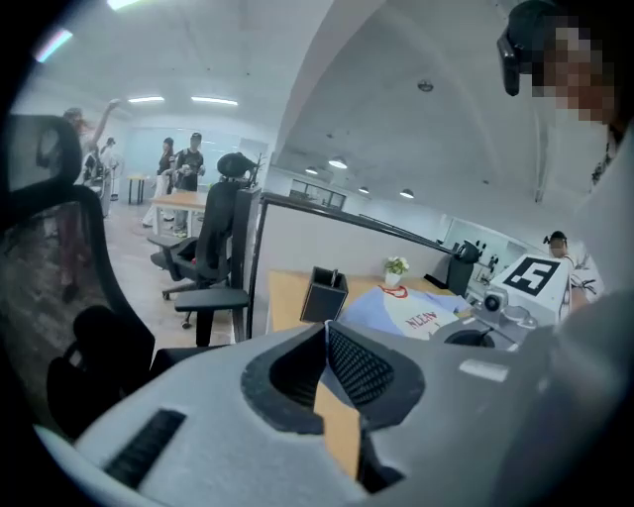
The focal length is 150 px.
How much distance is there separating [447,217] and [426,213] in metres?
0.897

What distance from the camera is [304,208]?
1.615ft

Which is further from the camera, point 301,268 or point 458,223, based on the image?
point 458,223

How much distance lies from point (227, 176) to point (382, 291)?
99.5cm

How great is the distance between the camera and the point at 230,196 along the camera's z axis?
650 millimetres

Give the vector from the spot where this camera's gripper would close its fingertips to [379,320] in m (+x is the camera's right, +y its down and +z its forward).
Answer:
(0.170, 0.162, 0.313)

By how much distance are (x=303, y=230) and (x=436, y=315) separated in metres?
0.658

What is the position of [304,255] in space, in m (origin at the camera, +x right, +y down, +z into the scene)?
(-0.068, 0.020, 0.568)

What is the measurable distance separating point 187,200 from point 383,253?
1.752 meters

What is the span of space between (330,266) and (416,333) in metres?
0.406

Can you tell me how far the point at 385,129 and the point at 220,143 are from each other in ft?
15.295

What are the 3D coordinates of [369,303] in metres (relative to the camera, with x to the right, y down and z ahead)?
(0.168, 0.187, 0.500)

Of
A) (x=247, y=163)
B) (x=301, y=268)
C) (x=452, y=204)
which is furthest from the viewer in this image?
(x=452, y=204)

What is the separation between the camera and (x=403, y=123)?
268.3 cm

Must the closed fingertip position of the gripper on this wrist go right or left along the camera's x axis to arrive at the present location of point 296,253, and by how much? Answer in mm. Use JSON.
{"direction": "left", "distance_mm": 104}

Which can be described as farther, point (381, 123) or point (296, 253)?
point (381, 123)

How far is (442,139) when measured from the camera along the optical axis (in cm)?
254.5

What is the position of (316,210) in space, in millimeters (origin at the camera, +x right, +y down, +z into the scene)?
(-21, -141, 511)

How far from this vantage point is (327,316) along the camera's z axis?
343mm

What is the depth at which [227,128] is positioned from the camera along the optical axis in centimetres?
315.7

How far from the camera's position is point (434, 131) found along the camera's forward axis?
2441 millimetres

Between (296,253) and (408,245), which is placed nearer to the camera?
(296,253)

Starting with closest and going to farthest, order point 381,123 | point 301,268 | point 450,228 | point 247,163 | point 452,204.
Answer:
point 301,268 → point 247,163 → point 381,123 → point 452,204 → point 450,228

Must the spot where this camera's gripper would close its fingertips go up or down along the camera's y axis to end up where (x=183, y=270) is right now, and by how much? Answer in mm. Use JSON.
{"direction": "down", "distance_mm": 76}

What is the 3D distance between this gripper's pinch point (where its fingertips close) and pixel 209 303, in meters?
0.463

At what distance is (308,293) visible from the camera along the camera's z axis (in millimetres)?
323

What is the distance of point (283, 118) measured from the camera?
5.980 ft
